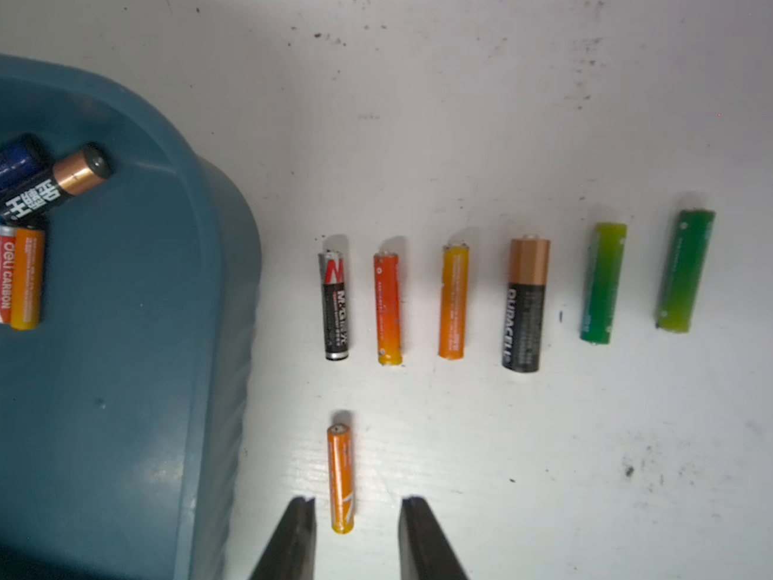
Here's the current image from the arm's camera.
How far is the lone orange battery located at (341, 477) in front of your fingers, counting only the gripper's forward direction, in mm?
56
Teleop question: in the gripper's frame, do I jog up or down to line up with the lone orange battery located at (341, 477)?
down
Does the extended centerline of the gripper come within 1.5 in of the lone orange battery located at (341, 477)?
no
